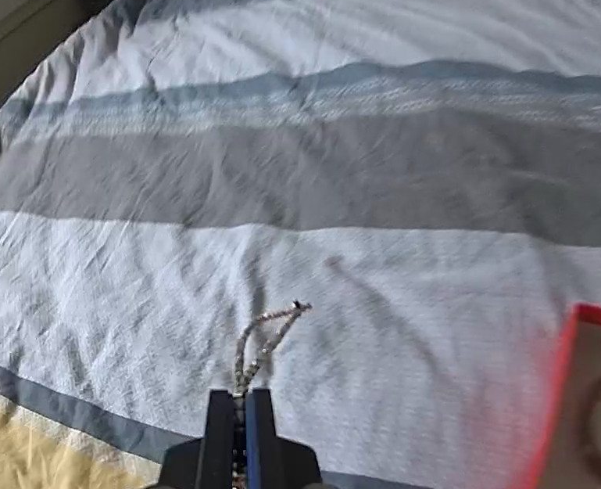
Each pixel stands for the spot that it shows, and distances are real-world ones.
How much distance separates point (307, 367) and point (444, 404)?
89 mm

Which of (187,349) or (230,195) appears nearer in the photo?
(187,349)

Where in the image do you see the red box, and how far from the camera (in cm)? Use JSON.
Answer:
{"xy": [554, 407], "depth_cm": 21.0}

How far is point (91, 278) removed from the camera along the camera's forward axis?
15.80 inches

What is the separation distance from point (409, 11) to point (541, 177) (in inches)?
15.44

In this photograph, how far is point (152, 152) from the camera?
20.90 inches

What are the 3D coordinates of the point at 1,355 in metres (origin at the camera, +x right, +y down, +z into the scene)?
(-0.263, 0.096, 0.358)

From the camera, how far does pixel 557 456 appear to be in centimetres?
22.1

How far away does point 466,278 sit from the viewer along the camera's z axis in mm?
312

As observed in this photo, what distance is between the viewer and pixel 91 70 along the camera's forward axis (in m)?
0.794

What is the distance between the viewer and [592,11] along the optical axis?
552 millimetres

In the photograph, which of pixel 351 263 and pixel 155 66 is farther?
pixel 155 66

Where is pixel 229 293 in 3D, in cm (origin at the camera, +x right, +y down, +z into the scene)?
(-5.3, 3.6, 35.2)

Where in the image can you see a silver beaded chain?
[255, 350]

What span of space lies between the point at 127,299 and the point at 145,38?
26.44 inches

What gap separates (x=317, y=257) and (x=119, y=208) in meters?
0.230

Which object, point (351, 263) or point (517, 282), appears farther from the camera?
point (351, 263)

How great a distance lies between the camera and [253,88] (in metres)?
0.571

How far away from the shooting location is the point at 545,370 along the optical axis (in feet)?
0.839
